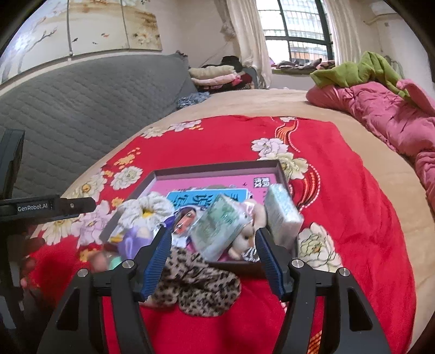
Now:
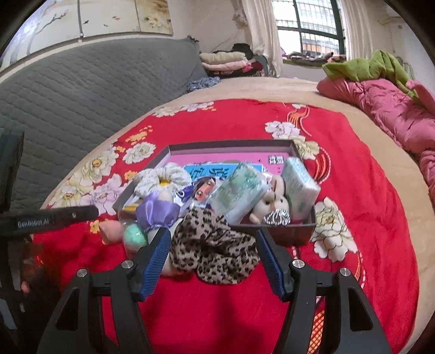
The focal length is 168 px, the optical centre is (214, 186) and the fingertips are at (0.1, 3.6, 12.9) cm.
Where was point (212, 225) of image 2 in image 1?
[187, 264]
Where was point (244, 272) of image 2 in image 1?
[224, 306]
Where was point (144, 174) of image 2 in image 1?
[127, 206]
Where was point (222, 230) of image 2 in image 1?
[199, 268]
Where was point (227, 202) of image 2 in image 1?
[206, 236]
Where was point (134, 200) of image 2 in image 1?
[119, 231]
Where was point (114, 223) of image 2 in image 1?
[100, 255]
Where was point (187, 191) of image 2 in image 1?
[169, 222]
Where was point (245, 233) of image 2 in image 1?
[223, 270]
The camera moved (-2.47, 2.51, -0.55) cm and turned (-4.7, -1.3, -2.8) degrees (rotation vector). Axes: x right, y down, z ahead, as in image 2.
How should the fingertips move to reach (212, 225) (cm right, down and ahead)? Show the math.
Same point in image 1: (187, 264)
Lens distortion: too large to triangulate
Estimated depth ≈ 16.4 cm
Right of the camera = (x - centre x) · depth / focal length = (212 - 214) · 16.4 / 168 = -0.2 cm
Down from the camera = (y - centre y) · depth / focal length = (225 - 186) · 16.4 / 168 = 3.8 cm
Offset = (right, down, depth) - fingertips = (-0.2, 3.8, 16.4) - (0.1, 3.6, 12.9) = (-0.3, 0.2, 3.5) cm
Between the fingers? no
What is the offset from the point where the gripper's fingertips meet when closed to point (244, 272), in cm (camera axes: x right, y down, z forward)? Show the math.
Same point in image 1: (224, 306)
Lens distortion: too large to triangulate
Estimated depth ≈ 16.6 cm
Right of the camera ≈ 3.3 cm
Down from the camera ≈ 9.5 cm
Offset = (right, down, depth) - fingertips = (3.3, 9.5, 16.6) - (0.1, 3.6, 12.9) = (3.2, 5.9, 3.7) cm
Between the fingers? no
